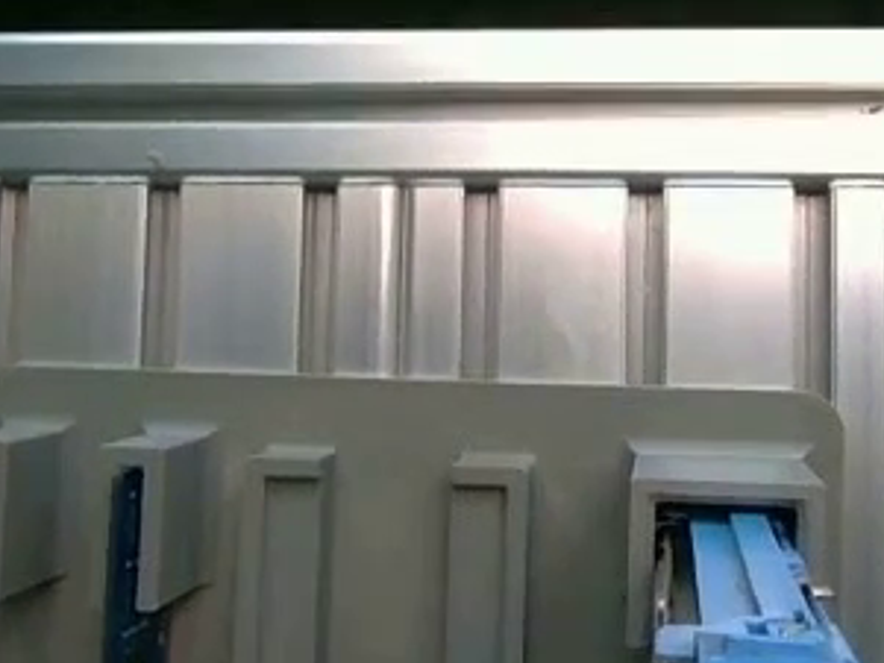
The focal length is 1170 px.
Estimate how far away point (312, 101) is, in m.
0.28
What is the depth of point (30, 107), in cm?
27.9
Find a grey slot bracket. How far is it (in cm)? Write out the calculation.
Position in the image: (486, 596)
Edge pixels: (448, 592), (524, 595)
Size in the image = √((524 − 448)² + (595 − 592)²) = 76 px
Physical size ≈ 1.7 cm
Depth = focal length × physical size ÷ size in the image = 1170 × 1.7 ÷ 76 = 26.2 cm
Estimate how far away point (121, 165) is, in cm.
27.8
